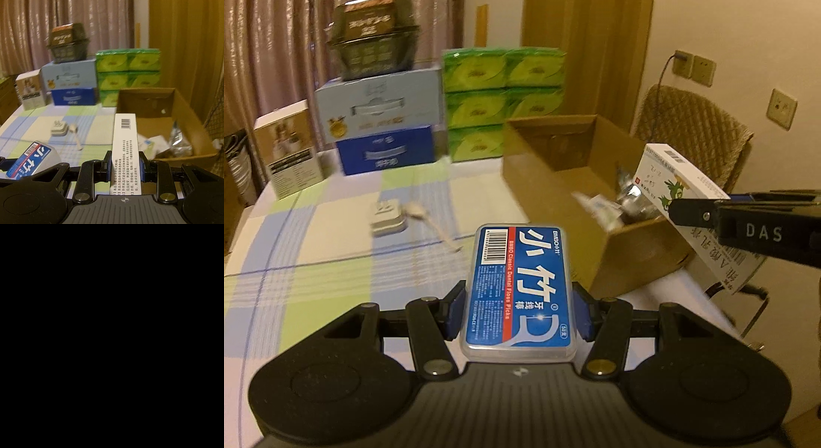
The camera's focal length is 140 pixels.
distant one of the spot at 42,37, the long white medicine box @ 125,150:
The spot at 42,37
the cardboard box @ 184,118 depth (from camera):
0.415 metres
the spot at 150,8 or the spot at 141,4 farther away:
The spot at 141,4
viewer distance to the spot at 183,143:
0.357 metres
dist the cardboard box @ 184,118 to the long white medicine box @ 125,150:
0.360 metres
the spot at 217,49 camera depth:
0.662 metres
